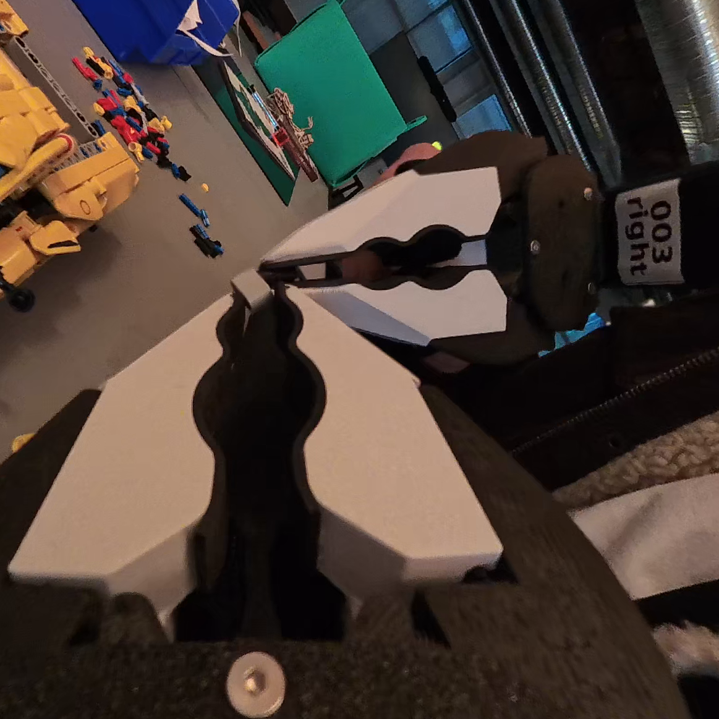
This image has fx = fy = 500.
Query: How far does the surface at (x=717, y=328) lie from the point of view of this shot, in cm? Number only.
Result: 30.1
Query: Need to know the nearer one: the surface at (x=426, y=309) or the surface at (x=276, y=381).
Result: surface at (x=426, y=309)
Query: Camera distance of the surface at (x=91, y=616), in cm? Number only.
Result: 5.6
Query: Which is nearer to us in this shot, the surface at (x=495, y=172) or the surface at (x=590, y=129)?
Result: surface at (x=495, y=172)
